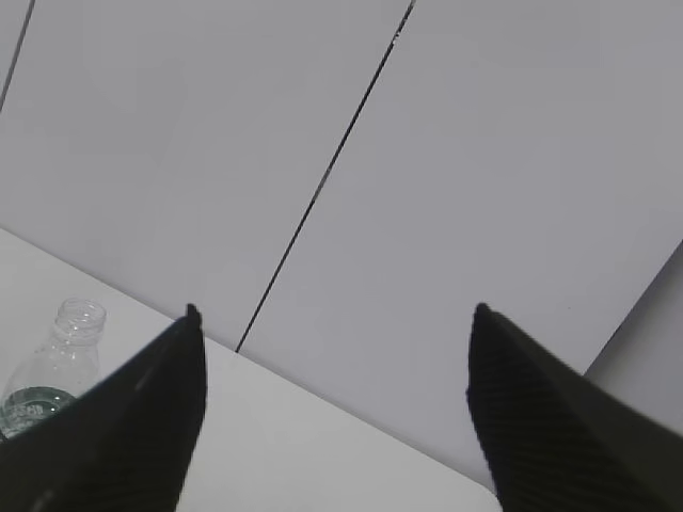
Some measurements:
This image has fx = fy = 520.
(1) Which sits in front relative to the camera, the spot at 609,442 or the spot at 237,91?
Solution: spot at 609,442
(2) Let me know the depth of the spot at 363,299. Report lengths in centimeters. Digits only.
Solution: 64.3
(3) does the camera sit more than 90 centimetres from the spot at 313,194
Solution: nope
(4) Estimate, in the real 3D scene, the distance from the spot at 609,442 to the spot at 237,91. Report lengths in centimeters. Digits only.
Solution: 57.6
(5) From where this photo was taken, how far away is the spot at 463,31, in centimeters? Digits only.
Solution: 53.9
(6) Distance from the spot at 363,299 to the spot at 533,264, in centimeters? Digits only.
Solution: 20.2
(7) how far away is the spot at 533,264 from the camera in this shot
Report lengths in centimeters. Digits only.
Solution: 60.0
